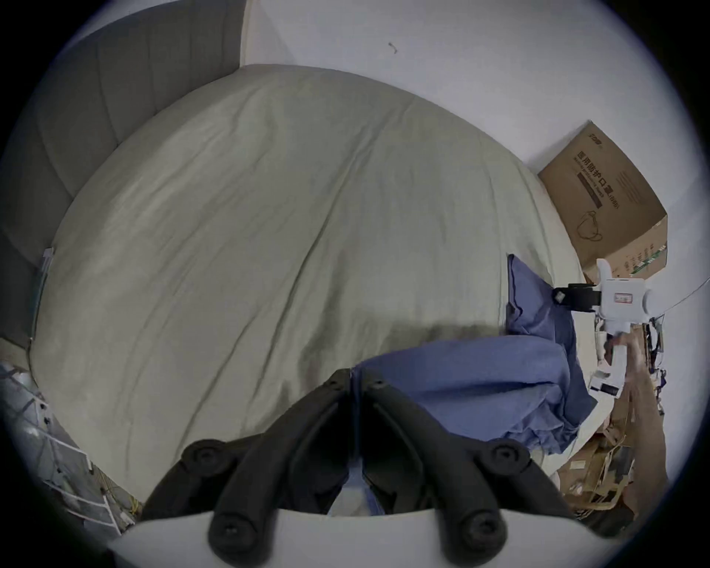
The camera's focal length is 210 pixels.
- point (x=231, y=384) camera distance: 5.6 inches
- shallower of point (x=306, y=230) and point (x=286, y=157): point (x=306, y=230)
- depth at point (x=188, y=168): 8.0 inches
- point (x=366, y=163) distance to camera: 11.1 inches
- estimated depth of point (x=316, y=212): 8.8 inches
